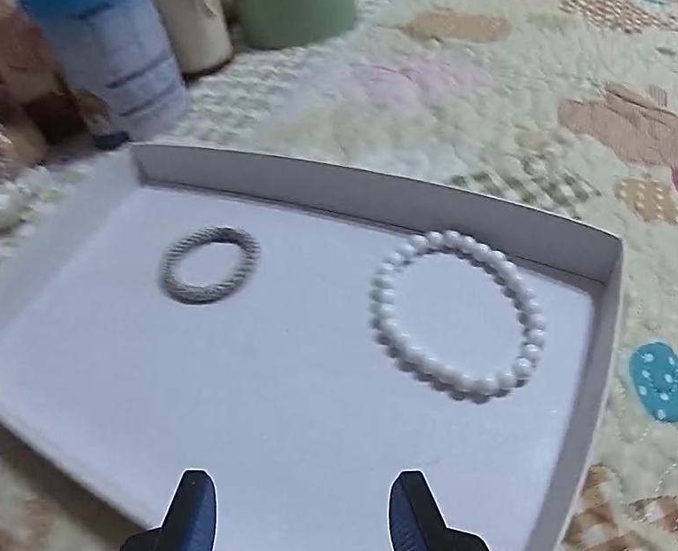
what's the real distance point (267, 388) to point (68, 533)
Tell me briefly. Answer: The distance is about 121 millimeters.
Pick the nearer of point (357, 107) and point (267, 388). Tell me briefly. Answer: It looks like point (267, 388) is nearer.
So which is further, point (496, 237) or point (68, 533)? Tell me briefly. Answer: That's point (496, 237).
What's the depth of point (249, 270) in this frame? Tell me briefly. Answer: Around 305 millimeters.
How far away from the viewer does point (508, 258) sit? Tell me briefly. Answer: The camera is 288 millimeters from point (508, 258).
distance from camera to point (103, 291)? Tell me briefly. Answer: The camera is 320 millimeters from point (103, 291).
